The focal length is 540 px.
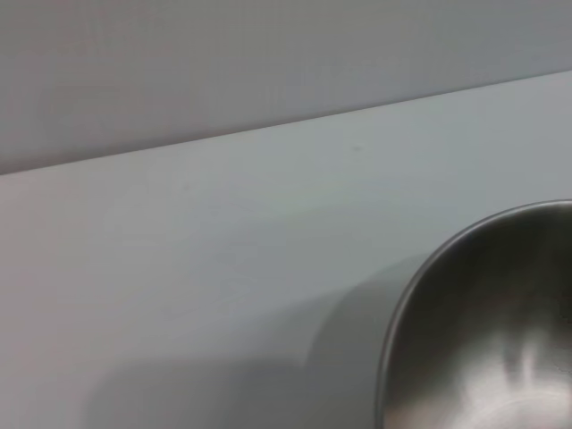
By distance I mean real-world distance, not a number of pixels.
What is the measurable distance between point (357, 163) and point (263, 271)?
0.397 feet

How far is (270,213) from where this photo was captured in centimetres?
37.6

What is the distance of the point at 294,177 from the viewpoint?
39.8 centimetres

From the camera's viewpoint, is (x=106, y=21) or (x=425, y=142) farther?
(x=425, y=142)

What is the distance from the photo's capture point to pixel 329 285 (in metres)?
0.34

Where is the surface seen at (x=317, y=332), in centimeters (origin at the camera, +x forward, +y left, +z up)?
(32.0, -2.2, -6.8)

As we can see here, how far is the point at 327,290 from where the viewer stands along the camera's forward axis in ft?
1.11

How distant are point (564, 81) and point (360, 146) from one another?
20.5 centimetres

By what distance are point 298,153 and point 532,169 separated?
0.18 meters

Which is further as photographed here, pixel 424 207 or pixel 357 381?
pixel 424 207

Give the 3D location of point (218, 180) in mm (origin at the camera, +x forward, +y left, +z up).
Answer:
(392, 44, 26)

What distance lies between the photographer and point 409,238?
36.8cm

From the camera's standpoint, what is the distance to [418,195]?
15.59 inches

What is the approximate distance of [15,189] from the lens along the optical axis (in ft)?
1.25

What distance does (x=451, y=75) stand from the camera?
1.505 feet

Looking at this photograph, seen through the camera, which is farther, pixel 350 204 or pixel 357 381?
pixel 350 204

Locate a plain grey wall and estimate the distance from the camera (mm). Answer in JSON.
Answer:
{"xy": [222, 63], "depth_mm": 370}

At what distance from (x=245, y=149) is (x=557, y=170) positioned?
0.771 ft
